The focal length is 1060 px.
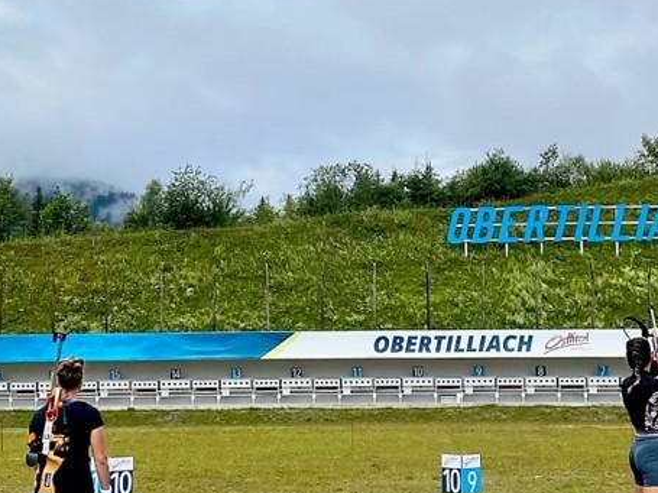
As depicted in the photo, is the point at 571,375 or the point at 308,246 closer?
the point at 571,375

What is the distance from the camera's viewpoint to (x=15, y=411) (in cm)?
4074

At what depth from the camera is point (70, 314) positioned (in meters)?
64.1

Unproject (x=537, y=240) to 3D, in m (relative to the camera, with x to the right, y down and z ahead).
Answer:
(13.47, -0.37, 68.33)

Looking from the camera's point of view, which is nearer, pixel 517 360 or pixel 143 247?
pixel 517 360

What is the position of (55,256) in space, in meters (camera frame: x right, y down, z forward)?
(-19.06, 0.72, 74.96)

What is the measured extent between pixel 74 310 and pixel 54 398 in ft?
192

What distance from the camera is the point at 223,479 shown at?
21737 millimetres

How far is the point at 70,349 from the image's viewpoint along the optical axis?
48.5m

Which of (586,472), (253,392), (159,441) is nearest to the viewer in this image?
(586,472)

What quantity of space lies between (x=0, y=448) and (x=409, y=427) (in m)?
13.1

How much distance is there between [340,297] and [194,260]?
531 inches

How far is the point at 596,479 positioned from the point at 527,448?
20.5 feet

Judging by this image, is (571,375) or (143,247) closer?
(571,375)

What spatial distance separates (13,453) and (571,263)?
44132 millimetres

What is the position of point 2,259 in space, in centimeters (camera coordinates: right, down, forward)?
(-2266, 92, 7464)

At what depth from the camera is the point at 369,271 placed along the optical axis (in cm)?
6719

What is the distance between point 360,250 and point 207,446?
43393mm

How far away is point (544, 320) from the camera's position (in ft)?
188

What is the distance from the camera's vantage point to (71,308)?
2556 inches

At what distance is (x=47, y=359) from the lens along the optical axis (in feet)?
157

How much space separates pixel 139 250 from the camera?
7545cm

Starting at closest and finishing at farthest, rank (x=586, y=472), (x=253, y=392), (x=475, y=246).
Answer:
1. (x=586, y=472)
2. (x=253, y=392)
3. (x=475, y=246)
